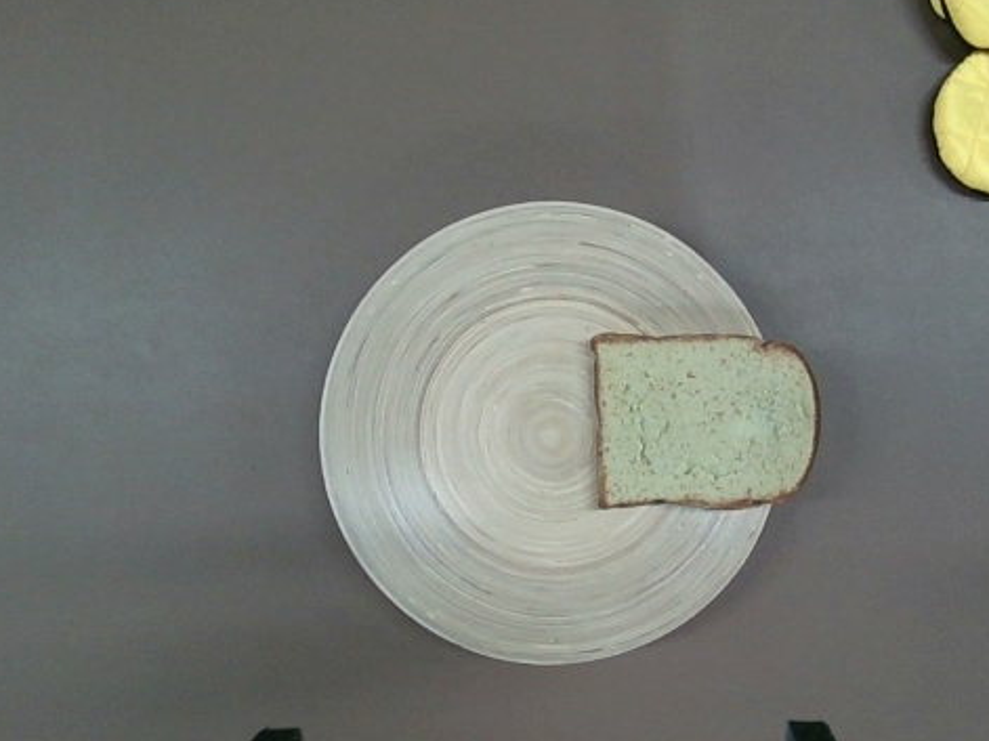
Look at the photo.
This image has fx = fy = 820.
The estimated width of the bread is 14.0 cm.
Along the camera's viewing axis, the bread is 51.7 cm out.
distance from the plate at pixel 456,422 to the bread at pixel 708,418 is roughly 17.3 cm
